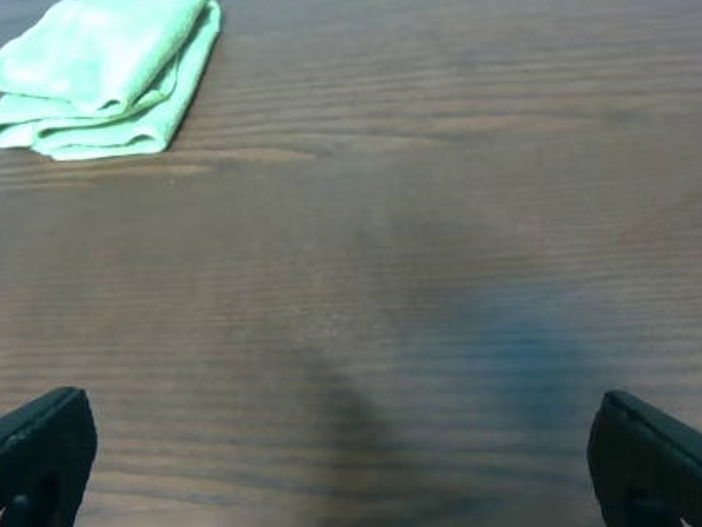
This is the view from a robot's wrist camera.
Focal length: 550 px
the green cloth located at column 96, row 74 left-right relation to gripper: Left.
the green cloth depth value: 35 centimeters.
